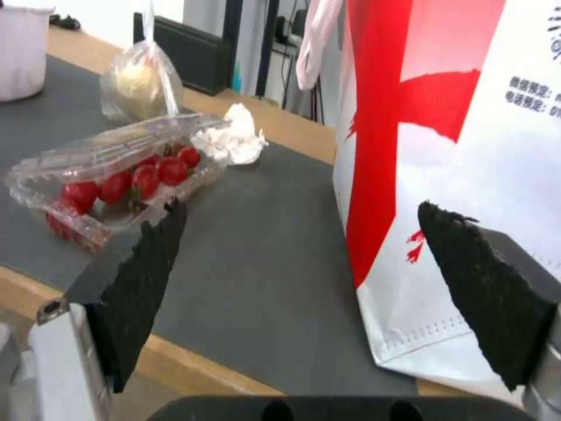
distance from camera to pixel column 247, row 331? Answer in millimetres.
226 millimetres
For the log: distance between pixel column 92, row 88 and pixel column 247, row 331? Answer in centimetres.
47.8 centimetres
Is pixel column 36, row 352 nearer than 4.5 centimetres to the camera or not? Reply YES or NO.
NO
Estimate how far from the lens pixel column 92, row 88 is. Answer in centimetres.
50.1 centimetres
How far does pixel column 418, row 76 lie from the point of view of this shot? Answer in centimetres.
19.1 centimetres
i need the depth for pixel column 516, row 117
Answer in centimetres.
16.1 centimetres
